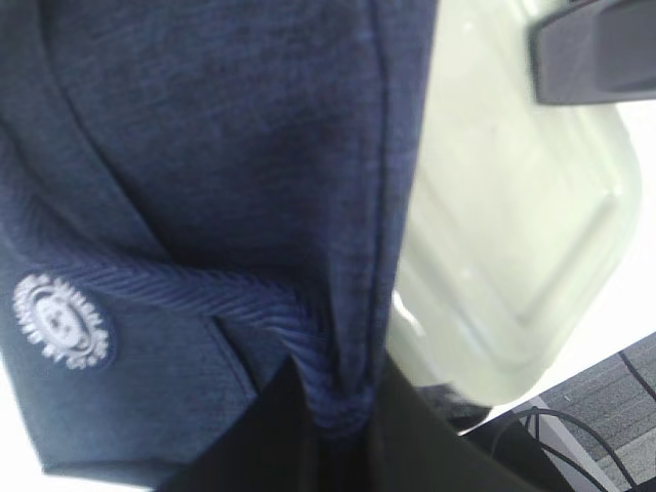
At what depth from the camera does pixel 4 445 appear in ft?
0.910

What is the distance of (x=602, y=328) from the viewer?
38.4cm

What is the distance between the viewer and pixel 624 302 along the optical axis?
387mm

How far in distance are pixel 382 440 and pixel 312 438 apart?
0.010 m

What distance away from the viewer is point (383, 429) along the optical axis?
0.076 m

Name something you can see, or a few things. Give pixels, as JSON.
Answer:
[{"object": "round white logo", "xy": [59, 320]}]

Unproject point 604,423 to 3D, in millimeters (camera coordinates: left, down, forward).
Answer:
(-709, 499, 1306)

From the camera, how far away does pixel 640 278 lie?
0.388m

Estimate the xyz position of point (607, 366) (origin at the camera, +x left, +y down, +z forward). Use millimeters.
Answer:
(-708, 347, 1291)

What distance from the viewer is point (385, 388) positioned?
0.089 meters

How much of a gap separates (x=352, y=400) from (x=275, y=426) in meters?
0.015

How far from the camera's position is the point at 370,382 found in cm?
9.1

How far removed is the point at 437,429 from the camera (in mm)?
77

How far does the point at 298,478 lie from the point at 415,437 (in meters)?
0.020
